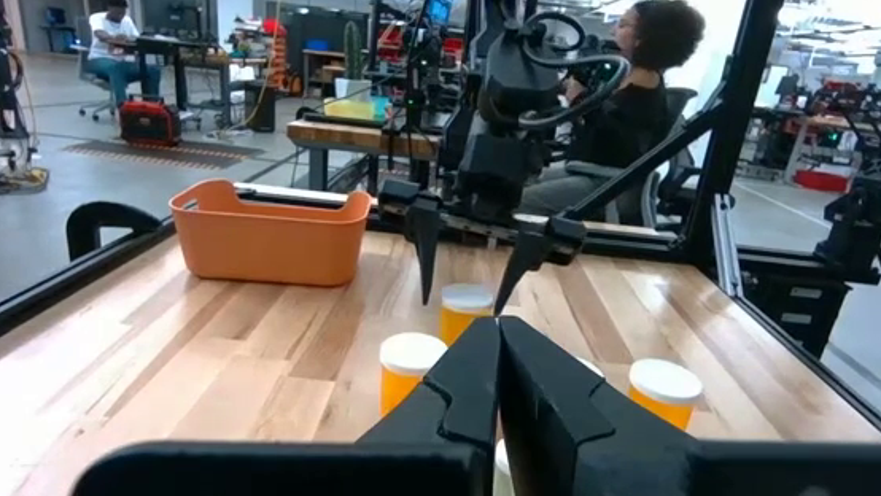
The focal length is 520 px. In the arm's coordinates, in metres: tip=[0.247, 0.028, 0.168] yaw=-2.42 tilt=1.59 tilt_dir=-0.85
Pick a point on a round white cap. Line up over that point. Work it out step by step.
Round white cap: pixel (463, 296)
Going straight down, the gripper lands: below the image
Error right in the image ≈ 0.005 m
Error up in the image ≈ 0.307 m
Image right, in the arm's axes = (cos(yaw), sin(yaw)) = (cos(-2.42), sin(-2.42)) = (-0.751, -0.661)
Image up, in the arm's axes = (-sin(yaw), cos(yaw)) = (0.661, -0.751)
Move = error right × image right + error up × image up = 0.005 × (-0.751, -0.661) + 0.307 × (0.661, -0.751) = (0.199, -0.234) m
Goal = tip + move = (0.247, 0.028) + (0.199, -0.234) = (0.446, -0.206) m
Length of the move = √(0.199² + (-0.234)²) = 0.307 m
Lined up before the move (within 0.02 m)? 0.307 ≥ 0.02, so no
